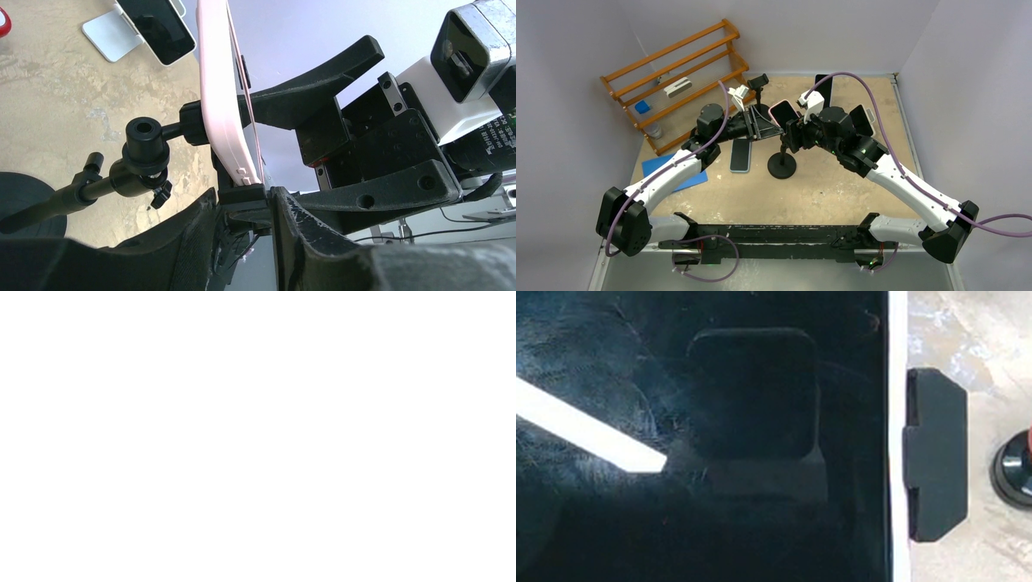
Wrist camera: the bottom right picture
In real life, the side clamp at (935, 456) is about 28 millimeters long.
The width of the side clamp at (935, 456) is 10 millimeters.
